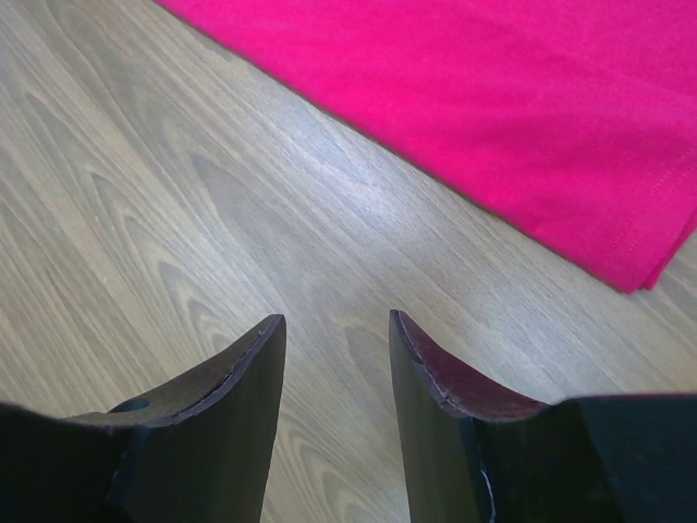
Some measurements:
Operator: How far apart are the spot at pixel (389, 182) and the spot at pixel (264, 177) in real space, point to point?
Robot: 8.2 centimeters.
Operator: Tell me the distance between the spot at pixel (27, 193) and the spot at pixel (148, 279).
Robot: 13.1 centimeters.
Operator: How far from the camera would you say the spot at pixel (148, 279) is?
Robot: 29.2 centimeters.
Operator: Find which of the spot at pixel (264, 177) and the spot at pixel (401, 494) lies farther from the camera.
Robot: The spot at pixel (264, 177).
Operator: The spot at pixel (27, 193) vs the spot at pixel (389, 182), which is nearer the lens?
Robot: The spot at pixel (389, 182).
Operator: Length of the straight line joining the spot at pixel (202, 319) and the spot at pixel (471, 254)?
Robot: 17.3 centimeters.
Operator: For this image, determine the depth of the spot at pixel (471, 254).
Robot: 24.5 centimeters.
